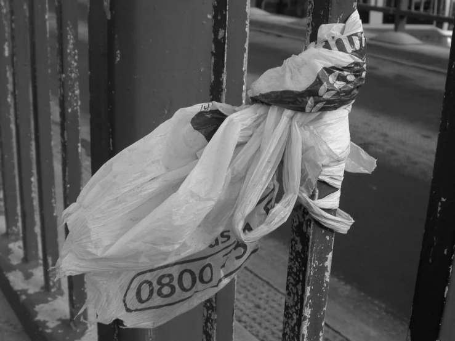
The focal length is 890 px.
- the camera and the torn plastic @ [217, 186] more than 56 cm apart? Format: JSON
- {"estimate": true}
- What distance is the spot at pixel [109, 252] from the camera at (cm)? Format: JSON
- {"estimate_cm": 91.9}
- Tell me the distance from the viewpoint to the spot at pixel [347, 60]. In cm, please. Format: JSON
- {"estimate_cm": 85.5}
- Could you estimate how far the spot at pixel [329, 43] is from the camera (cm)? Format: JSON
- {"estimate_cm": 85.9}
- Now find how far the spot at pixel [347, 60] is from the torn plastic @ [217, 186]. In cm, please. Format: JSON
- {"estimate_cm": 18.0}
